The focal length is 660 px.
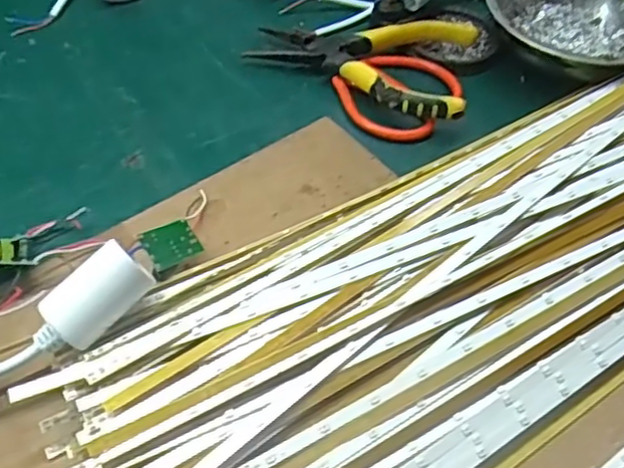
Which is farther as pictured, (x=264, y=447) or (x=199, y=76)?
(x=199, y=76)

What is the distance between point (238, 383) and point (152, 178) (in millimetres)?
164

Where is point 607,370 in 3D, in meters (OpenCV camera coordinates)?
(0.137, 0.063, 0.306)

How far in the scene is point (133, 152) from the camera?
40.0cm

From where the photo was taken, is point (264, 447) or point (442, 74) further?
point (442, 74)

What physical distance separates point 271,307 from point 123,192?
0.14 meters

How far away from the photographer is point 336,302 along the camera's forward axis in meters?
0.30

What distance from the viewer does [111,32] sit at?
456 mm

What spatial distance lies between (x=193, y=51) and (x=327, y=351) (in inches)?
10.38

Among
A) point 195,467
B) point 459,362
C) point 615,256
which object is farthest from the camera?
point 615,256

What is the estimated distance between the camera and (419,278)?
31.0 centimetres

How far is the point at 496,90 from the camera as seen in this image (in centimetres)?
45.4

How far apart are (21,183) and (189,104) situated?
0.11m

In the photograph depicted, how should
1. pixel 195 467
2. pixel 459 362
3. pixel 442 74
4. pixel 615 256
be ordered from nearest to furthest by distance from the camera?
1. pixel 195 467
2. pixel 459 362
3. pixel 615 256
4. pixel 442 74

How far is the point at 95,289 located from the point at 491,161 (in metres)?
0.22

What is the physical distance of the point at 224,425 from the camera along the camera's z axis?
0.27 metres

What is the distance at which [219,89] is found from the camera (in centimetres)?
43.8

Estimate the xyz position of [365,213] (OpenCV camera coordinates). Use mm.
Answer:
(28, -11, 341)

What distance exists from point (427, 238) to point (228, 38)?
232 millimetres

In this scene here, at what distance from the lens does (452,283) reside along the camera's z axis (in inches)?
11.95

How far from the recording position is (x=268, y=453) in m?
0.26

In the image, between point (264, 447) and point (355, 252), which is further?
point (355, 252)

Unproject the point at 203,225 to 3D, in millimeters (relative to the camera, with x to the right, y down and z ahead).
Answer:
(-60, -5, 363)
